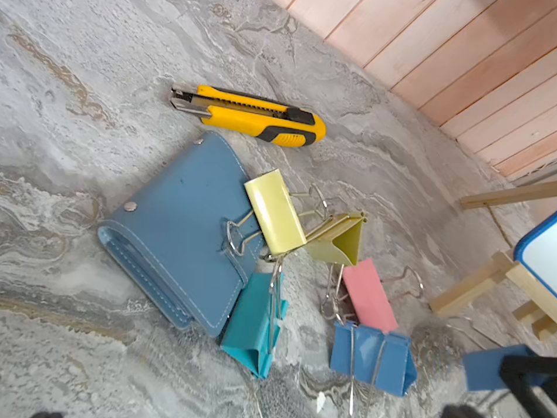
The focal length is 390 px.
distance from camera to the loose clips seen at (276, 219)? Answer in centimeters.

25.4 centimeters or so.

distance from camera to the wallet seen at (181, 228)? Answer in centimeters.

20.8 centimeters or so.

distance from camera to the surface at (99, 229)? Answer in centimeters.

18.9 centimeters or so.

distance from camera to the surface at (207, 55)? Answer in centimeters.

31.3 centimeters or so.

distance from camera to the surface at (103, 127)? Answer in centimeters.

22.5 centimeters or so.

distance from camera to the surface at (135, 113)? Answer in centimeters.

24.4 centimeters or so.

